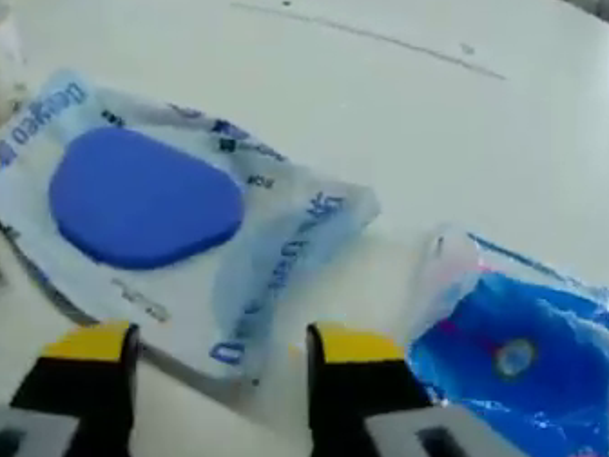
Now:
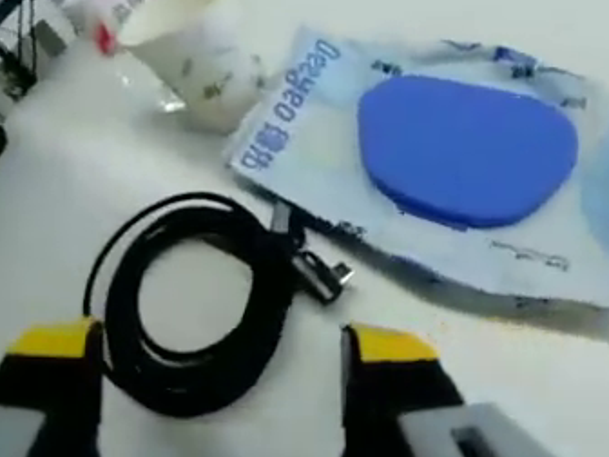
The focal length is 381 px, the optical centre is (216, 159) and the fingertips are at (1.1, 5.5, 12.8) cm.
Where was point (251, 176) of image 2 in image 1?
out of view
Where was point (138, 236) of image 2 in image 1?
out of view
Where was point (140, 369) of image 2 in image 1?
out of view
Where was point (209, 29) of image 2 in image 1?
out of view
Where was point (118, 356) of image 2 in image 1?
out of view
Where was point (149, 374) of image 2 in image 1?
out of view
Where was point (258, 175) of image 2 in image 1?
out of view
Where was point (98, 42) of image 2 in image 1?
out of view
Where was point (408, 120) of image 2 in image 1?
[104, 166]
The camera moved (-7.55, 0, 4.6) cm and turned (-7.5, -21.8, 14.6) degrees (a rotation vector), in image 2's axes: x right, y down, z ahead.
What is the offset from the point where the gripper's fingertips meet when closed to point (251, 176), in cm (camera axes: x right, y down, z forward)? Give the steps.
In image 1: out of view, so can't triangulate
Depth by eye ≈ 18.8 cm
Right of the camera = (x − centre x) × depth ÷ focal length = (251 − 216) × 18.8 ÷ 381 = 1.7 cm
Down from the camera = (y − centre y) × depth ÷ focal length = (176 − 159) × 18.8 ÷ 381 = 0.8 cm
From the fingertips = (right, down, depth) − fingertips = (1.7, 0.8, 18.8) − (1.1, 5.5, 12.8) = (0.6, -4.7, 6.0) cm
Would closing now pinch that exact spot? no
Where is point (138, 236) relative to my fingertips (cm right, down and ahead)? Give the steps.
In image 1: out of view, so can't triangulate
Depth by eye ≈ 20.1 cm
Right of the camera ≈ -4.2 cm
Down from the camera ≈ 4.2 cm
From the fingertips = (right, down, depth) − fingertips = (-4.2, 4.2, 20.1) − (1.1, 5.5, 12.8) = (-5.3, -1.3, 7.3) cm
Would closing now pinch that exact spot? no
